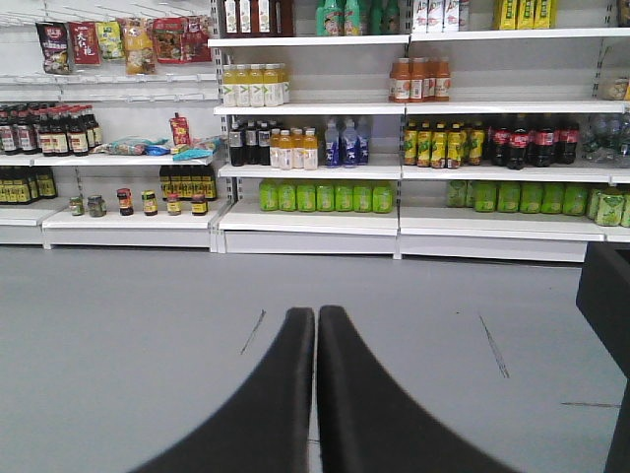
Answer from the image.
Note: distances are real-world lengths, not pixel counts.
<question>Distance, the point at (x=402, y=108) to the point at (x=250, y=435)?</question>
<answer>About 2.2 metres</answer>
<question>Does the point at (x=250, y=435) or the point at (x=568, y=52) sit farther from the camera?</question>
<answer>The point at (x=568, y=52)</answer>
<question>i need the depth for the point at (x=85, y=26)</question>
<answer>About 2.5 metres</answer>
<question>how far the point at (x=331, y=176) from the point at (x=85, y=26)</question>
<answer>About 1.5 metres</answer>
<question>distance camera the point at (x=389, y=169)</question>
<answer>About 2.3 metres</answer>
<question>depth of the point at (x=331, y=176)</question>
<answer>About 2.3 metres</answer>
<question>What distance is the point at (x=535, y=407) from the camera at?</question>
<answer>About 1.4 metres</answer>
